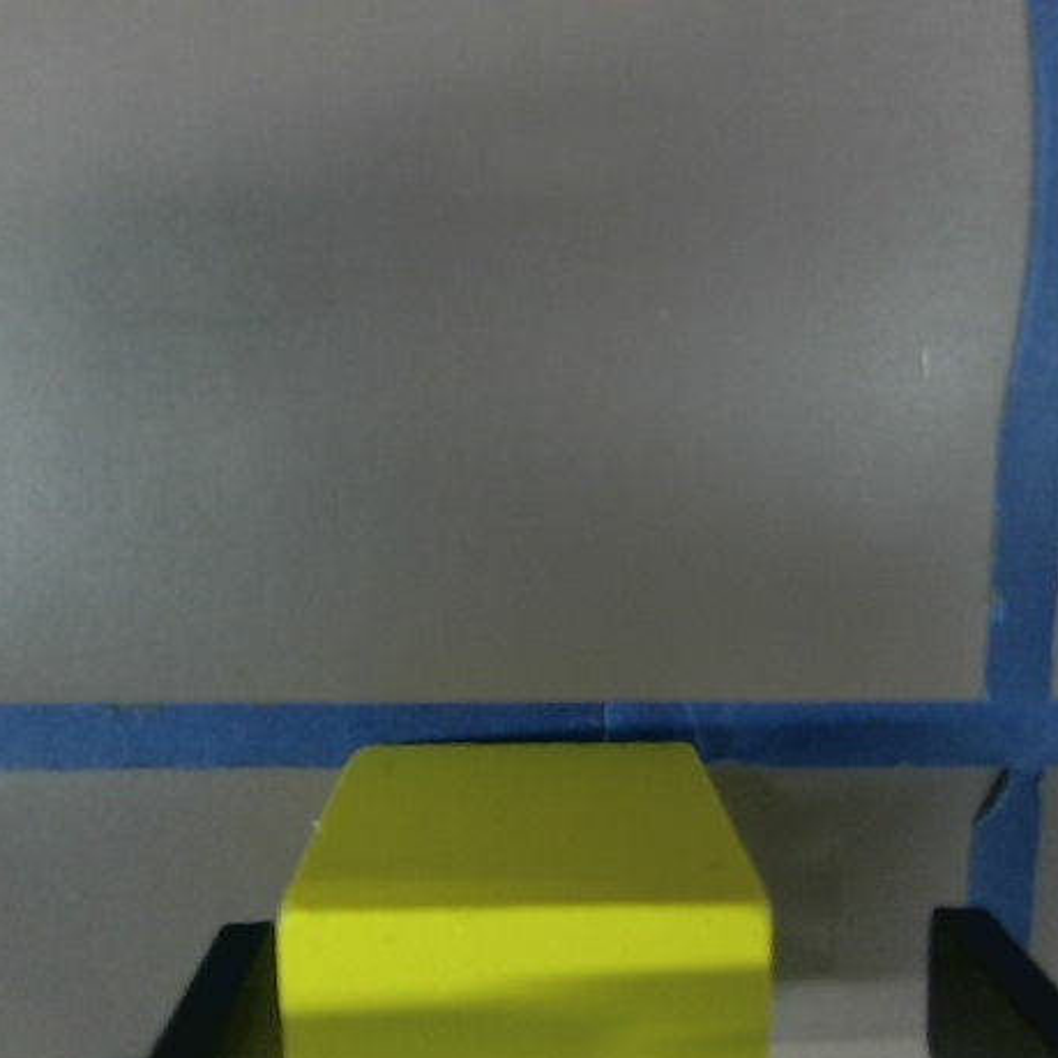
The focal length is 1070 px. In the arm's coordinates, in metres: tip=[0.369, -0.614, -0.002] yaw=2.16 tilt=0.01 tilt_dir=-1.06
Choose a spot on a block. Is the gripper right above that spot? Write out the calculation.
Block: at (524, 923)
Where the gripper would land: (595, 937)
Error right in the image ~ -0.010 m
Error up in the image ~ 0.027 m
Image right, in the arm's axes = (cos(yaw), sin(yaw)) = (cos(2.16), sin(2.16)) = (-0.556, 0.831)
Image up, in the arm's axes = (-sin(yaw), cos(yaw)) = (-0.831, -0.556)
Move = error right * image right + error up * image up = -0.010 * (-0.556, 0.831) + 0.027 * (-0.831, -0.556) = (-0.017, -0.023) m
Target = tip + move = (0.369, -0.614) + (-0.017, -0.023) = (0.352, -0.637) m
Length of the move = sqrt((-0.017)**2 + (-0.023)**2) = 0.029 m
Lined up (within 0.02 m)? 0.029 >= 0.02, so no
